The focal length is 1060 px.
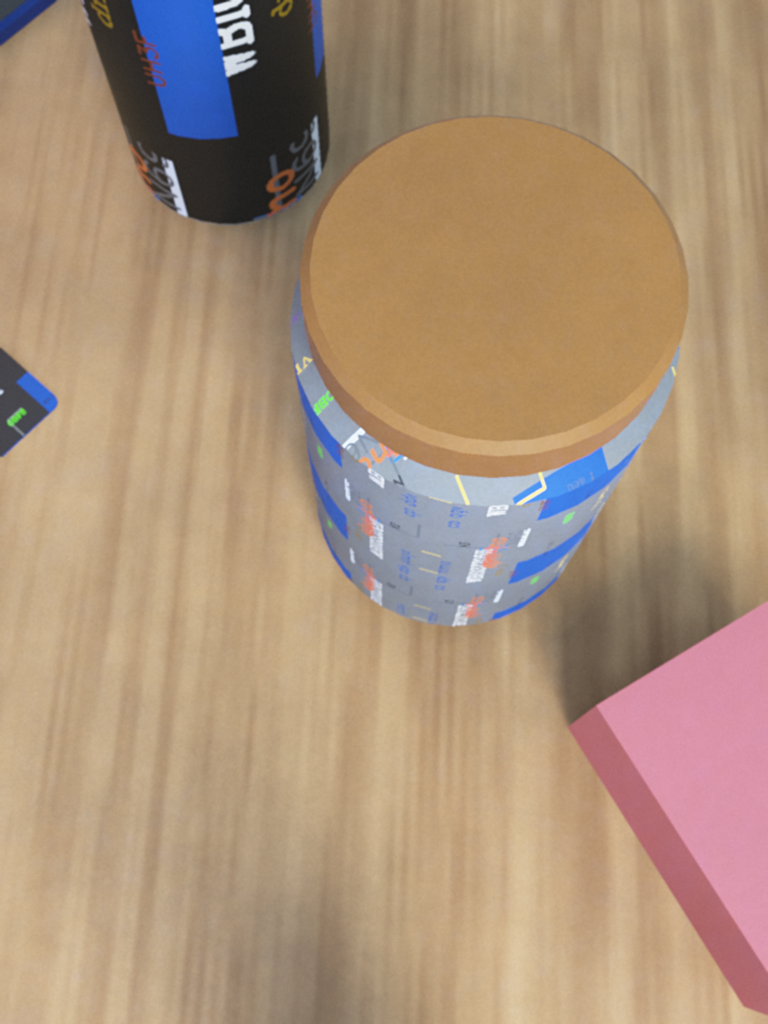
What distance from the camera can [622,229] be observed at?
0.201 meters

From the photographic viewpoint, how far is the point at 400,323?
19.4 cm

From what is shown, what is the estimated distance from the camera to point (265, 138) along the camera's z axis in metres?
0.312

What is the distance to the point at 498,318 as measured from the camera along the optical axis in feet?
0.638

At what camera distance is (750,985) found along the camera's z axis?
26.0 centimetres

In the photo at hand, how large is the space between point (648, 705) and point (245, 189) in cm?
19.6

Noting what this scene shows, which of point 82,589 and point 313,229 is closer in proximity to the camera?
point 313,229

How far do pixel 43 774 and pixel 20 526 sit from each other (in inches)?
2.91

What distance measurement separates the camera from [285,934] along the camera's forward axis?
281 millimetres

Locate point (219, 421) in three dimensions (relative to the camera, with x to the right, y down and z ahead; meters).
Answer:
(-0.051, -0.028, 0.329)

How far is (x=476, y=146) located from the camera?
20.7cm

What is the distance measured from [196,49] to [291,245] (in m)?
0.085

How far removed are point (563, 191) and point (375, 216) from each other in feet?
0.120

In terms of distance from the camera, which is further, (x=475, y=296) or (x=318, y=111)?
(x=318, y=111)

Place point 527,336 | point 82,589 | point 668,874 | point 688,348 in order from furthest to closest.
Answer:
1. point 688,348
2. point 82,589
3. point 668,874
4. point 527,336

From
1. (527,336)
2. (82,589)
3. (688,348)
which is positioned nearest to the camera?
(527,336)

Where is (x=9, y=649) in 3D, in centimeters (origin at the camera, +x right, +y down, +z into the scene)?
(-10.8, 4.0, 30.5)

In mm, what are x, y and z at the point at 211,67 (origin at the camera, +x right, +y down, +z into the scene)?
(-46, -117, 279)

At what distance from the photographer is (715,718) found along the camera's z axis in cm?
25.9

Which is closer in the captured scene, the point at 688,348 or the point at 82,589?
the point at 82,589

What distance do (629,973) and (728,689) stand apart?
82 mm

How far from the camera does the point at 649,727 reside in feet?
0.848

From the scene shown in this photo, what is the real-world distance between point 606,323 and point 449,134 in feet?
0.164
